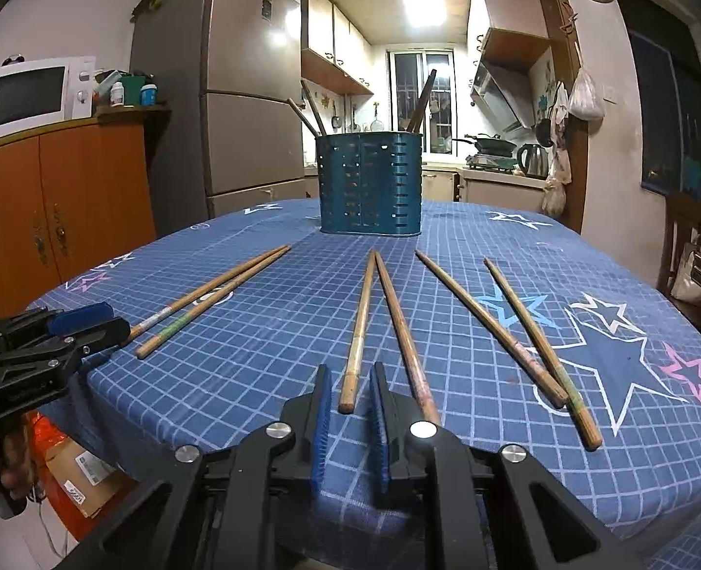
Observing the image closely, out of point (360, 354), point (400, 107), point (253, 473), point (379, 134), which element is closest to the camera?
point (253, 473)

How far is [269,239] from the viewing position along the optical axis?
1.358 feet

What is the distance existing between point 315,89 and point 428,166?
1.38 m

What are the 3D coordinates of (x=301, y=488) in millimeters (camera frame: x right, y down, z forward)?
(-12, 52, 64)

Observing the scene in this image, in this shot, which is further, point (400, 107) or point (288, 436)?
point (400, 107)

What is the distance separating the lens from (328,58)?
1.80 m

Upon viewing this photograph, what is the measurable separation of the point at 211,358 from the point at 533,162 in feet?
5.95

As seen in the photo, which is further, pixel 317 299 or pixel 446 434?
pixel 317 299

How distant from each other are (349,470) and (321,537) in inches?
1.16

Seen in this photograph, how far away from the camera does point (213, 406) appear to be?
0.12 metres

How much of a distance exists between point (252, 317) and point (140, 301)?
5.21 inches

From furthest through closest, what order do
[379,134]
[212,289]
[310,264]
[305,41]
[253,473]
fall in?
[305,41] → [379,134] → [310,264] → [212,289] → [253,473]

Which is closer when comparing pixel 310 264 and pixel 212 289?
pixel 212 289

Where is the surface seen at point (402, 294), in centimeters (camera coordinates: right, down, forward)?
(3.9, 0.7, 22.8)

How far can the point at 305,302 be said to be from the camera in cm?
22.2

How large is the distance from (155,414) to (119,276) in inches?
11.77

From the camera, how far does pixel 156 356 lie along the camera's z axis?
0.16 m

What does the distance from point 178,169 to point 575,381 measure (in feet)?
3.73

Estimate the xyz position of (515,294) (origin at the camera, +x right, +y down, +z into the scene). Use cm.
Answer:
(12.7, 0.7, 20.8)

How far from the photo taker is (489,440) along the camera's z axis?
9.8 cm

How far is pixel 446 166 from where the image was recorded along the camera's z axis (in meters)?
2.77

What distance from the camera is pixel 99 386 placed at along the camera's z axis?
0.12 m

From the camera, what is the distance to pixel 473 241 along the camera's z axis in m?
0.37
